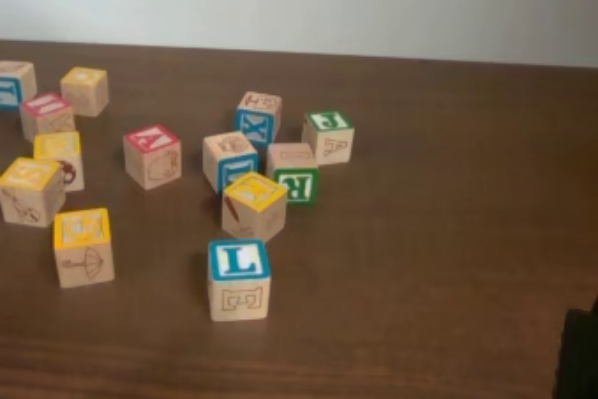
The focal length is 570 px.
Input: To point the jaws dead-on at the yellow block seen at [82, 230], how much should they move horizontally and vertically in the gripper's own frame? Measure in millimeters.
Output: Left by 88 millimeters; down by 122 millimeters
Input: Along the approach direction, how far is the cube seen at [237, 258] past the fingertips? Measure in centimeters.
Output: About 17.7 centimeters
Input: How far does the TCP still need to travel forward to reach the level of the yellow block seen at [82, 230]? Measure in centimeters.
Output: About 19.5 centimeters
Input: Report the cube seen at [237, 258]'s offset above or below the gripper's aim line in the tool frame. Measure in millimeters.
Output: Down by 126 millimeters
